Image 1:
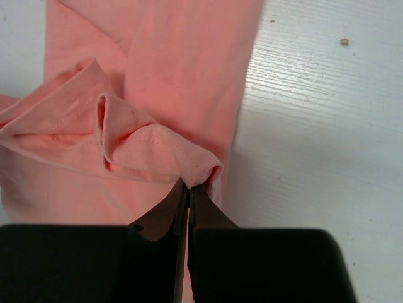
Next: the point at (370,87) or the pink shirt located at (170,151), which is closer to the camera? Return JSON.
{"answer": "pink shirt located at (170,151)"}

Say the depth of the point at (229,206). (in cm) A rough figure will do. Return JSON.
{"answer_cm": 22}

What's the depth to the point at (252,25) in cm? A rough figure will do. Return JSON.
{"answer_cm": 19}

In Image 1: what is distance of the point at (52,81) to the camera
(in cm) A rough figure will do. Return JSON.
{"answer_cm": 16}

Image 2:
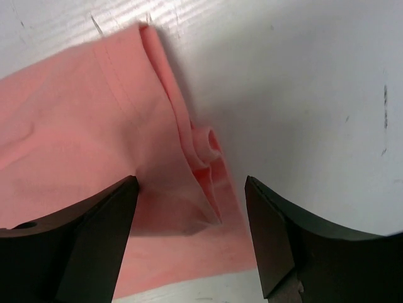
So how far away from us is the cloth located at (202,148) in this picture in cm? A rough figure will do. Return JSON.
{"answer_cm": 14}

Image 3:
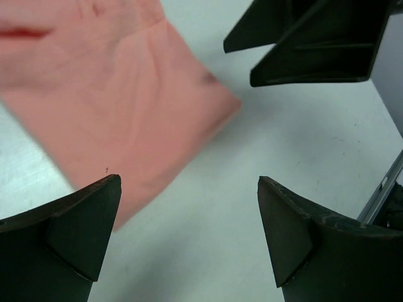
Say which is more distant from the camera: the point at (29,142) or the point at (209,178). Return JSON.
{"answer": "point at (209,178)"}

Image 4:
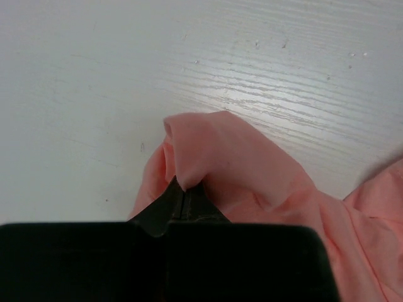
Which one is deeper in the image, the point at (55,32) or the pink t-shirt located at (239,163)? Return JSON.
{"answer": "point at (55,32)"}

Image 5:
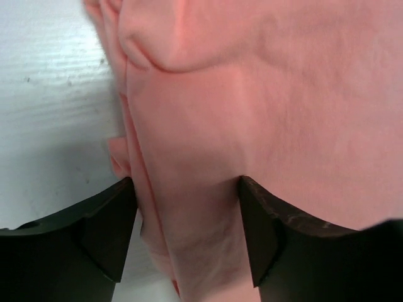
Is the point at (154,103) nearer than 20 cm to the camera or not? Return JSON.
{"answer": true}

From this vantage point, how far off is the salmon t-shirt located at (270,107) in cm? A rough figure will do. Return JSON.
{"answer_cm": 14}

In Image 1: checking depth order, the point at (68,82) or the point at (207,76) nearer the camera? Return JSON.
{"answer": "point at (68,82)"}

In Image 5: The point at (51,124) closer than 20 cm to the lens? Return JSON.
{"answer": true}

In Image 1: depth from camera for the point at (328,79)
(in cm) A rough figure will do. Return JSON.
{"answer_cm": 18}

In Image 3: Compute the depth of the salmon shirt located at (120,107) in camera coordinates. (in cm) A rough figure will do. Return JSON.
{"answer_cm": 29}

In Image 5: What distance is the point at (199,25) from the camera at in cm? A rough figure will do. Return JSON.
{"answer_cm": 12}

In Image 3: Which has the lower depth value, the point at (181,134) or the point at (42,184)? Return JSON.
{"answer": "point at (42,184)"}

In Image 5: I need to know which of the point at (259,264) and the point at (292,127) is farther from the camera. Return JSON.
{"answer": "point at (292,127)"}

